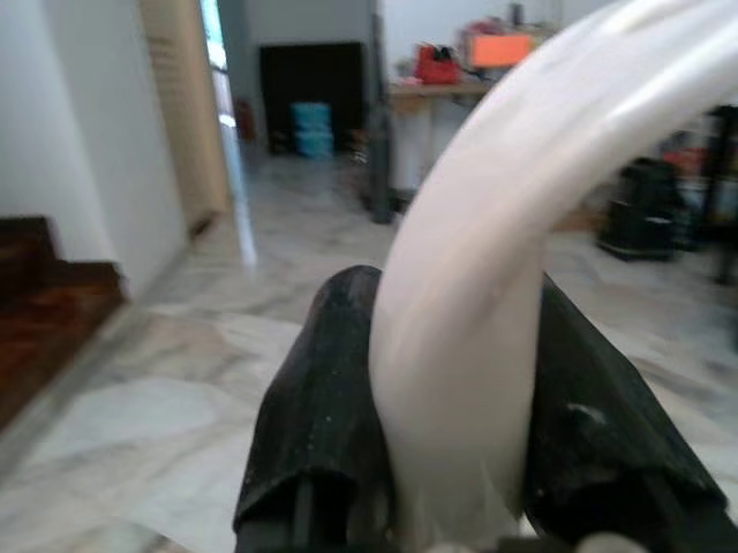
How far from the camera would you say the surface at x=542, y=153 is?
I'd estimate 2.6 in.
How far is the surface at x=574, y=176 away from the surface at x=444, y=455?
Roughly 1.6 in in a straight line.
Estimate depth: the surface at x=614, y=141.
Somewhere near 2.5 in.
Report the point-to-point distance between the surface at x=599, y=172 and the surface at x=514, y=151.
They're about 0.5 in apart.
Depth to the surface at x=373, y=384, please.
Depth: 2.4 in.
